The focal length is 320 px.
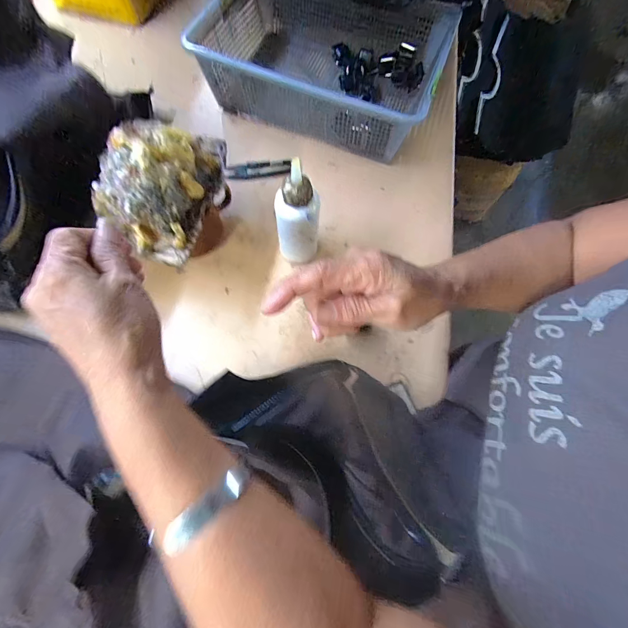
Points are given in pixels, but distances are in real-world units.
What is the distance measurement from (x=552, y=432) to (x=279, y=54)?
606mm

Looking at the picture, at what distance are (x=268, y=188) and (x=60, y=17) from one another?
47.3 centimetres

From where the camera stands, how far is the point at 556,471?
0.176m

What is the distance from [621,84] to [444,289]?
223.6 centimetres

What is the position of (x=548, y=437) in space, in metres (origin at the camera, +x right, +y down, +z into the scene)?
(0.136, 0.072, 0.188)

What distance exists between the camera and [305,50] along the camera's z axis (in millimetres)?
505

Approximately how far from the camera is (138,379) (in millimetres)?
170

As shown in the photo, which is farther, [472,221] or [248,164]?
[472,221]

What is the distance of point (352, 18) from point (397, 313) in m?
0.502

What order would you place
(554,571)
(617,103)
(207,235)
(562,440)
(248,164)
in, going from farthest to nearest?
(617,103) → (248,164) → (207,235) → (562,440) → (554,571)

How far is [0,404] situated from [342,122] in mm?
515

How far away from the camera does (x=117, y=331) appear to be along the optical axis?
0.174 metres

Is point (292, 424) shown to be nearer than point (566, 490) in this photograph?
No

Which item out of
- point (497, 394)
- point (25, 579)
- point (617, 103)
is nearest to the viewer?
point (497, 394)

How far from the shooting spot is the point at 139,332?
0.182 metres

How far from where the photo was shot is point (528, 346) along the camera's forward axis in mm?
229

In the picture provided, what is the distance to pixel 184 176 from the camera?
0.310 metres

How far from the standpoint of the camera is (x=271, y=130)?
458 millimetres

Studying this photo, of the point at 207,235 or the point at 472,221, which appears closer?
the point at 207,235

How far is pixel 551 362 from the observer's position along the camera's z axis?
0.673 feet

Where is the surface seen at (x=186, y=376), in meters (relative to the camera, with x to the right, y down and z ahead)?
(-0.134, 0.065, 0.340)

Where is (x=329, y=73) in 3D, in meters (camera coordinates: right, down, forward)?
(0.024, -0.372, 0.500)

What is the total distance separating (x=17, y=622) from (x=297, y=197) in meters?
0.422
